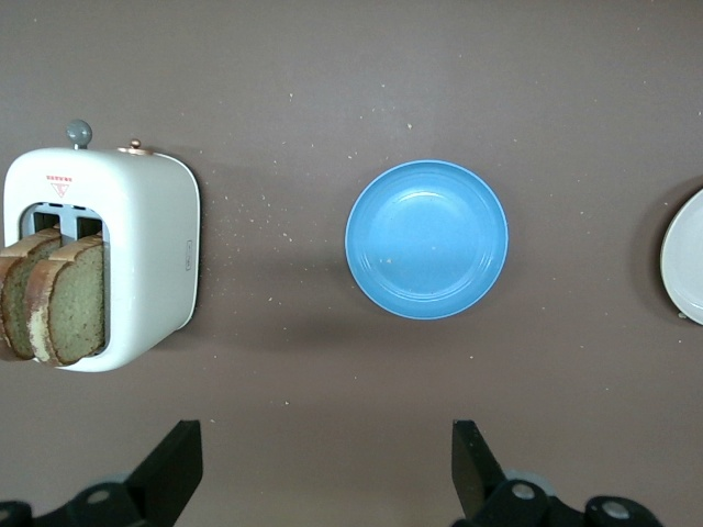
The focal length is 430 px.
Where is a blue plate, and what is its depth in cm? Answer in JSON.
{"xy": [425, 242], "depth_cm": 54.1}
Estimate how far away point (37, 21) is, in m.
0.51
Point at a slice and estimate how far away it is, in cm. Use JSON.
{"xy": [64, 296], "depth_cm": 35.9}
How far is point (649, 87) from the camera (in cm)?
49.8
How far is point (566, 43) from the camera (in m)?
0.49
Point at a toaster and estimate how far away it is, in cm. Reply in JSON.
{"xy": [135, 194], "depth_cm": 40.6}
